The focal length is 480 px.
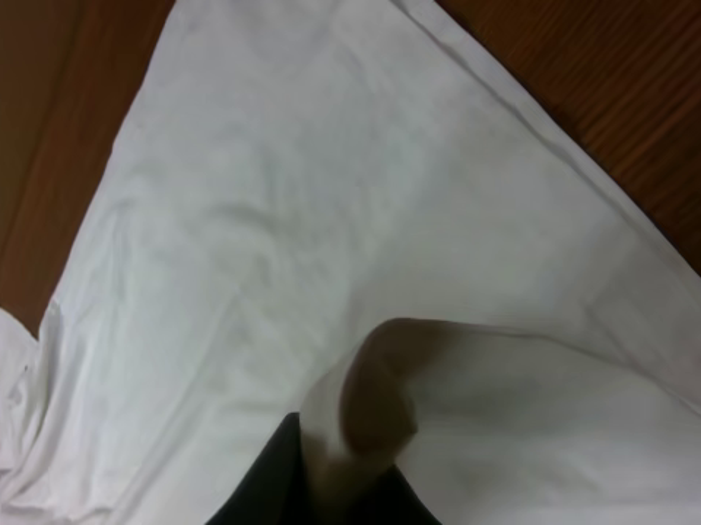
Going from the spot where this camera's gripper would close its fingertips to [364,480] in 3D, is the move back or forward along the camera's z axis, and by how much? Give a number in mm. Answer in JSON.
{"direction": "back", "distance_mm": 30}

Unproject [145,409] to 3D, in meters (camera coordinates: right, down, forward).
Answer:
(-0.135, 0.097, 0.304)

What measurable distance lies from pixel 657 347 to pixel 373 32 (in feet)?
0.52

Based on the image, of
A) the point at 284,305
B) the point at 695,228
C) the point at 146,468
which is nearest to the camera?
the point at 695,228

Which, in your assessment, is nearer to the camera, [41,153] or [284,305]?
[284,305]

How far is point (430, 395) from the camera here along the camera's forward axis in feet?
0.59

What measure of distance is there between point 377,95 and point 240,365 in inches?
5.98

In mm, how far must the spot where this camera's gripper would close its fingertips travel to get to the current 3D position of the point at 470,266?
101

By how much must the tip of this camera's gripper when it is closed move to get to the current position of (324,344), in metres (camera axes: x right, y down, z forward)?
(-0.006, 0.003, 0.121)

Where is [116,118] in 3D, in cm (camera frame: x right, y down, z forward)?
(-16.7, -10.2, 32.6)

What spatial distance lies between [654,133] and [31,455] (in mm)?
517

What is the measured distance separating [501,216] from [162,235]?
0.21 m

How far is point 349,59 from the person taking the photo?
208mm

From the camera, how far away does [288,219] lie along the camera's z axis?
0.23 meters

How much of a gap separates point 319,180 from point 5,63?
309 millimetres

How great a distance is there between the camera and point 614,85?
0.15 meters

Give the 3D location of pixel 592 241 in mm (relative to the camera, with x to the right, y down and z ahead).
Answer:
(76, -7, 153)

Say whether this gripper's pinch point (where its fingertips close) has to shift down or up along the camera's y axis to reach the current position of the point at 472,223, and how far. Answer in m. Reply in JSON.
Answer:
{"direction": "up", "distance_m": 0.049}

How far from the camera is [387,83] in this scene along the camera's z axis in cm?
19.7

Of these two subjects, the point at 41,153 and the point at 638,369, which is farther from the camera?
the point at 41,153

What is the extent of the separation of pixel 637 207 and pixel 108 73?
34.1 cm

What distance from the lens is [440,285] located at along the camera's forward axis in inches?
7.21

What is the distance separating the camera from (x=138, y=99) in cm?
30.8

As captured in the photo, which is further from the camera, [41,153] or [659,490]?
[41,153]

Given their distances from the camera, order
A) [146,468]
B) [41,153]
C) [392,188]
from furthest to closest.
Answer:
[41,153]
[146,468]
[392,188]

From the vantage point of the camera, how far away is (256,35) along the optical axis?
242 millimetres

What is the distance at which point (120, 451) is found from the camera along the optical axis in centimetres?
32.2
